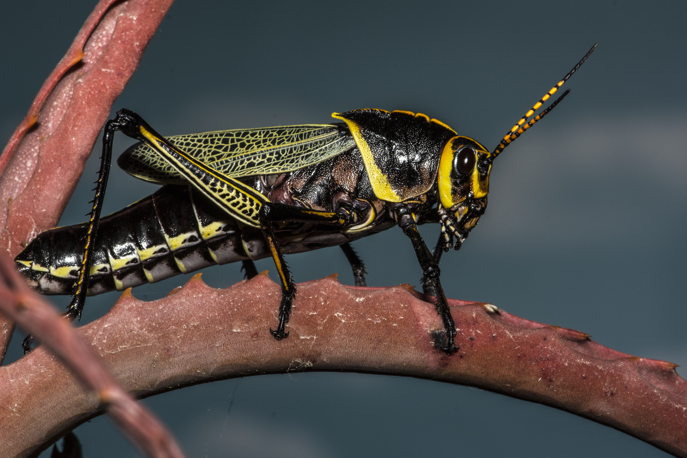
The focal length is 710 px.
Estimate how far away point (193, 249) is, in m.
0.086
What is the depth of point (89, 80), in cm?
7.2
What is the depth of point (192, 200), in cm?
8.6
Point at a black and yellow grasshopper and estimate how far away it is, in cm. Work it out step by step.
Location: (274, 201)
Opposite edges: (15, 259), (567, 90)
Apparent size = √((567 − 15)² + (259 − 90)²) = 577 px
Actual size ≈ 7.1 cm
Depth = focal length × actual size ÷ apparent size = 710 × 7.1 ÷ 577 = 8.7 cm
